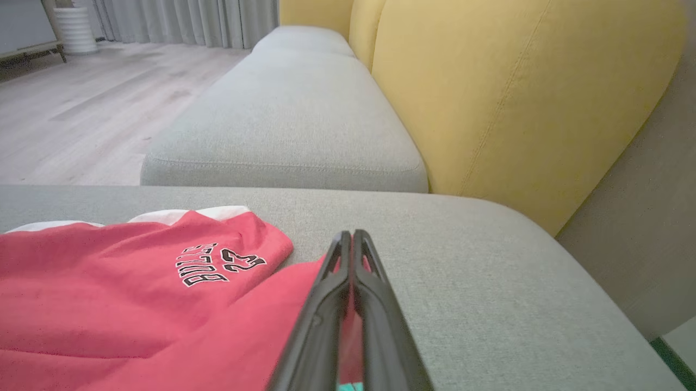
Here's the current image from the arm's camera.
Operator: Checking: how far is the surface at (164,102) from my camera right now? I need it in cm.
Robot: roughly 151.7 centimeters
Operator: Which is more close to camera, the surface at (283,234) or the surface at (242,129)?
Robot: the surface at (283,234)
Operator: what is distance of the surface at (549,219) to the camera
I need it in cm.
Robot: roughly 55.8 centimeters
Operator: what depth is the surface at (210,24) at
I need it in cm.
Robot: roughly 276.6 centimeters
Operator: Range to the surface at (394,116)? I need it in cm.
Robot: roughly 70.5 centimeters
